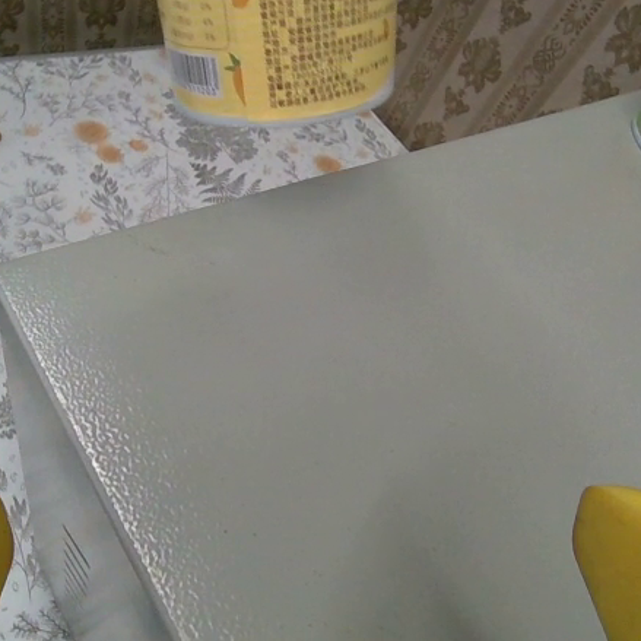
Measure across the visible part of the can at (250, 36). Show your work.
Physical size ≈ 6.7 cm
Edges: (165, 36), (394, 36)
Apparent size = 394 - 165 = 229 px
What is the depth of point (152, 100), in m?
0.746
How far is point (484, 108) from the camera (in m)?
0.760
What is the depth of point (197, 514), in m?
0.123
